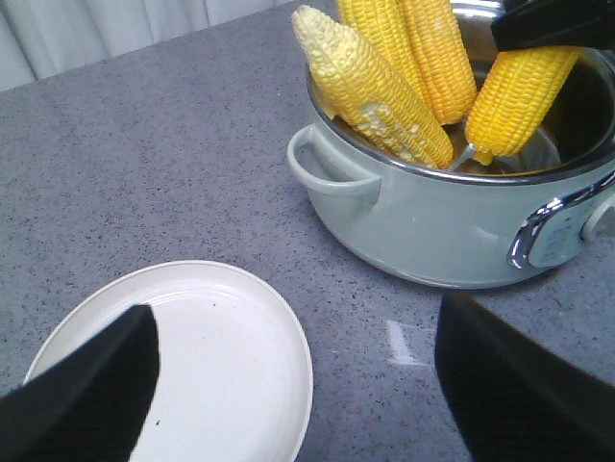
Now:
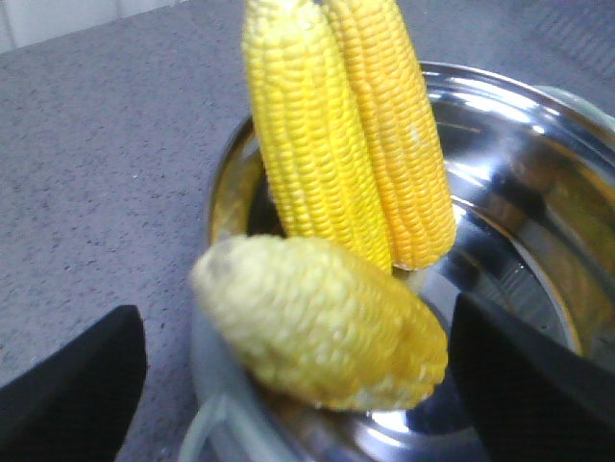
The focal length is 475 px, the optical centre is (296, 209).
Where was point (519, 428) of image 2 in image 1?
on the gripper
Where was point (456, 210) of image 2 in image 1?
hidden
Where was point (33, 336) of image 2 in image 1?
[218, 167]
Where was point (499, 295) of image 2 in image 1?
[517, 153]
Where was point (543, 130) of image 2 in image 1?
hidden
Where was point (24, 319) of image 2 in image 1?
[214, 159]
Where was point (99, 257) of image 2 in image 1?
[255, 133]
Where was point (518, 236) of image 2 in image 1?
hidden
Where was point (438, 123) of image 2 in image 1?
[473, 32]
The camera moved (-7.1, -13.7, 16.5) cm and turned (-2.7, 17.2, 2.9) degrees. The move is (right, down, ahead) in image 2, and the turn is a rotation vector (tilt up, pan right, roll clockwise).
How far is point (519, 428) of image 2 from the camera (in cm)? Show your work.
Match in image 1: it moves with the camera, so can't triangulate
Depth: about 9.0 cm
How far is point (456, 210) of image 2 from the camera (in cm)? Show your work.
Match in image 1: hidden, so can't triangulate
Depth: about 33.2 cm
